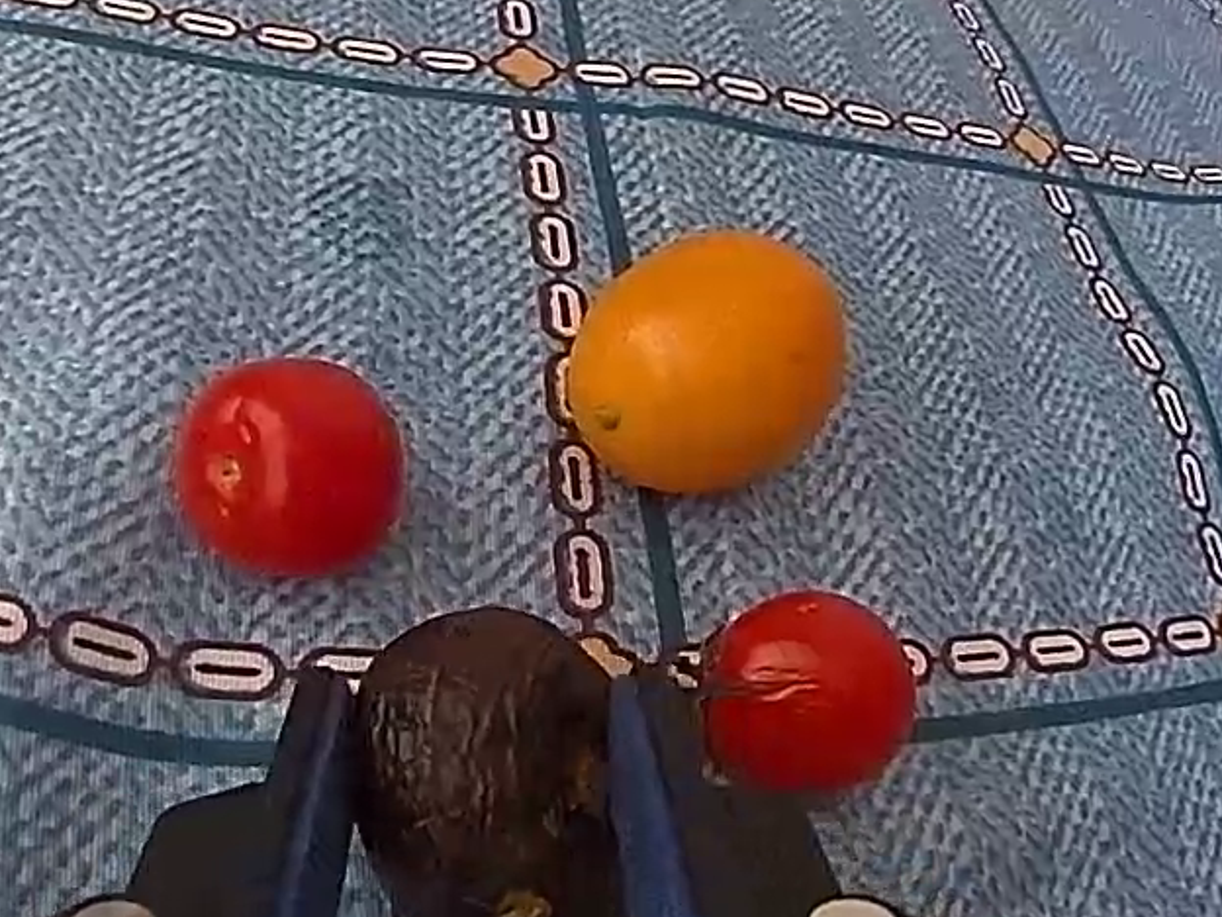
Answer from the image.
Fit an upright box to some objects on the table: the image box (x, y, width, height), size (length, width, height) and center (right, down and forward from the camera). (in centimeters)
red cherry tomato: [172, 359, 231, 217]; [2.8, 2.1, 2.0]; [-4.0, 0.3, 14.7] cm

